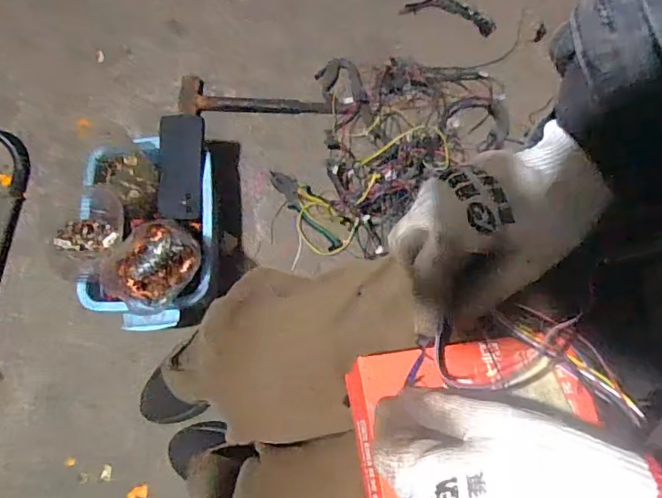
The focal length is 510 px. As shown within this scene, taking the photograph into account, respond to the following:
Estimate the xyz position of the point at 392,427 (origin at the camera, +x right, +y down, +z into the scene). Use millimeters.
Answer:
(35, 102, 292)

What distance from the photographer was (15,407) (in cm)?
81.3

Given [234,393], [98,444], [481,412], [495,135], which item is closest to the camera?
[481,412]

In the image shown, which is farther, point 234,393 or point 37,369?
point 37,369

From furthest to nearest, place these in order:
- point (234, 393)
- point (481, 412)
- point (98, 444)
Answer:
point (98, 444) → point (234, 393) → point (481, 412)

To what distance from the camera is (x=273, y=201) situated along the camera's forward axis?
914 mm

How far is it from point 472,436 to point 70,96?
3.155 feet

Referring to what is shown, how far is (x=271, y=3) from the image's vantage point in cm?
104.1

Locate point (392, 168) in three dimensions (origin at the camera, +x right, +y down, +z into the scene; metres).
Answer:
(0.110, -0.143, 0.911)

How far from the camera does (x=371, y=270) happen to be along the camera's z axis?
420 millimetres

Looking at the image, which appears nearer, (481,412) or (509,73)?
(481,412)

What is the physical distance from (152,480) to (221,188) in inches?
19.55

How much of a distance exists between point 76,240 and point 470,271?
60.6cm

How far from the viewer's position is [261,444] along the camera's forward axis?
16.08 inches

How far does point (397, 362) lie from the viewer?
33.6 centimetres

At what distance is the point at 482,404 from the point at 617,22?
23.0 cm

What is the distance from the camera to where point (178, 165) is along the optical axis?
0.781 m

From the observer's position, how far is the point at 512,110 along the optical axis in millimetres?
956

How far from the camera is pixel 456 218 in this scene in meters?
0.284

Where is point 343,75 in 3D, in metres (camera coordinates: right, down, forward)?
(0.023, -0.325, 0.954)

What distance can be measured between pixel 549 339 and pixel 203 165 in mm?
583

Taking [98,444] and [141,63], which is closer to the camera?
[98,444]
